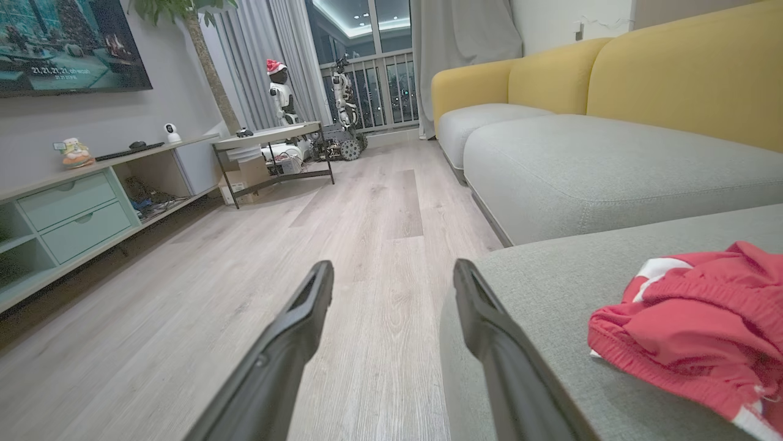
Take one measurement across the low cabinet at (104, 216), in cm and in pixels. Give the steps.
Physical size: about 37.1 cm
Edge pixels: (77, 169), (119, 242)
Size in the image = sqrt((119 - 77)^2 + (242 - 169)^2) = 84 px
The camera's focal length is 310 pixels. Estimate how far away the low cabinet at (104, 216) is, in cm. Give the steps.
Depth = focal length * physical size / size in the image = 310 * 37.1 / 84 = 136.9 cm
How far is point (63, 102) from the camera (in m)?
1.55
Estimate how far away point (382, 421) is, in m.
0.60
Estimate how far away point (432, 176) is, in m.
2.06
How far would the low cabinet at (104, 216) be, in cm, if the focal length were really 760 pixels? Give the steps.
Depth = focal length * physical size / size in the image = 760 * 37.1 / 84 = 335.7 cm
